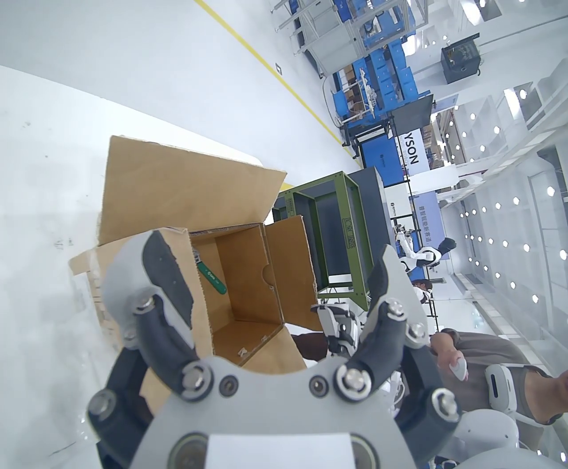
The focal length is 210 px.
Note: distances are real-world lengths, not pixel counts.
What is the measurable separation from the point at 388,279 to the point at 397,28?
546.6 cm

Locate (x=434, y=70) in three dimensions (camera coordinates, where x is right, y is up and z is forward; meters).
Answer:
(3.486, 3.646, 4.313)

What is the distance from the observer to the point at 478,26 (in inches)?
141.20

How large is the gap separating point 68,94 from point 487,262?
27.339 ft

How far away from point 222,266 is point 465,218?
768.5 cm

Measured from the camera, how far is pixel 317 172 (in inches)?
132.37

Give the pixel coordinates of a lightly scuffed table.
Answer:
(45, 155)

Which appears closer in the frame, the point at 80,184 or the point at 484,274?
the point at 80,184

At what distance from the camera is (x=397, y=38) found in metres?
3.51

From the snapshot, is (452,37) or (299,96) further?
(452,37)

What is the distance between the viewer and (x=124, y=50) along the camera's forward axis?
4.072 feet

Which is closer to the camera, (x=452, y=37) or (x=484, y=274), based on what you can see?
(x=452, y=37)

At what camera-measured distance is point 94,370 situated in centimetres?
30.7

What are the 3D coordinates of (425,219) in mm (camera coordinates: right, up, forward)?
(3730, 441, 5182)

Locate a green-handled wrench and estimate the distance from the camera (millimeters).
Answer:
(212,276), 500 millimeters

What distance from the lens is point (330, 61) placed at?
3.79 metres

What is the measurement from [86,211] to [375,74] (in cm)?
561.5

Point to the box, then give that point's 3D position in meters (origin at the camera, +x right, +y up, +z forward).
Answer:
[177, 186], at (-0.118, 0.060, 0.250)

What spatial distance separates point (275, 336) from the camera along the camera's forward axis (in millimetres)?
431

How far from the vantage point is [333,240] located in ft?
4.89
